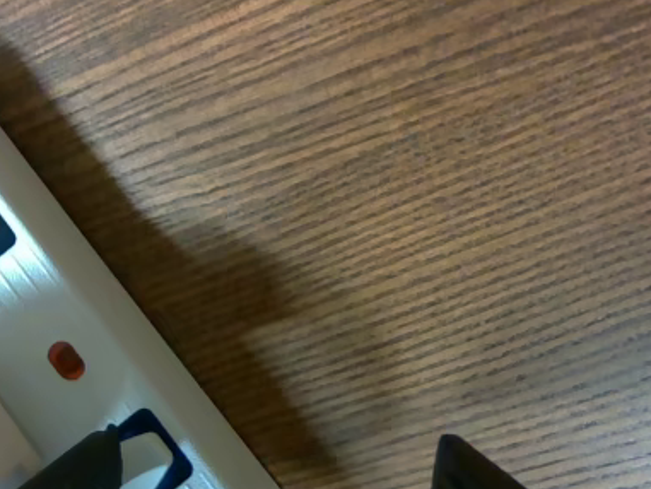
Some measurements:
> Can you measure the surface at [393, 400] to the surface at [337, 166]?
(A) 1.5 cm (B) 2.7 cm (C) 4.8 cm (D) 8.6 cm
C
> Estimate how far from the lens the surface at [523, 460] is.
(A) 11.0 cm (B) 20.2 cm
A
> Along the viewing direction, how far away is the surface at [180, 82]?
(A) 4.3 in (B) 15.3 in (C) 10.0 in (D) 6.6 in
A
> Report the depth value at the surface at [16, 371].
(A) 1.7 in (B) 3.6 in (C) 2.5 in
B
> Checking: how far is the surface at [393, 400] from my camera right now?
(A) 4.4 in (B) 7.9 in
A
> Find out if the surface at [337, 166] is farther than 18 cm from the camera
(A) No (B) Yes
A
